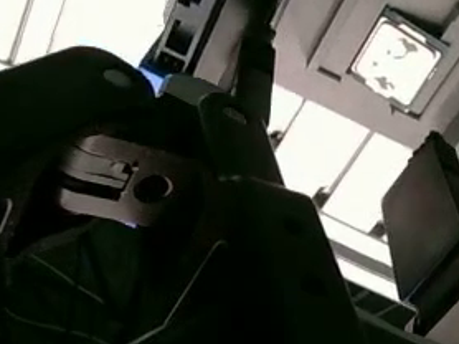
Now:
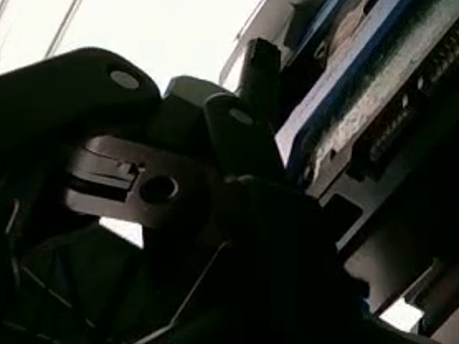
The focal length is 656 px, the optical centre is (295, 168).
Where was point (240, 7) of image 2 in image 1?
out of view
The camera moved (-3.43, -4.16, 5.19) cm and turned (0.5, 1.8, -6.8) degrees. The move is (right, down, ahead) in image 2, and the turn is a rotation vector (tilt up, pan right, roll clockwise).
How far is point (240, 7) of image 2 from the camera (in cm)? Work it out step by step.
Match in image 1: out of view, so can't triangulate
Estimated depth ≈ 24.9 cm
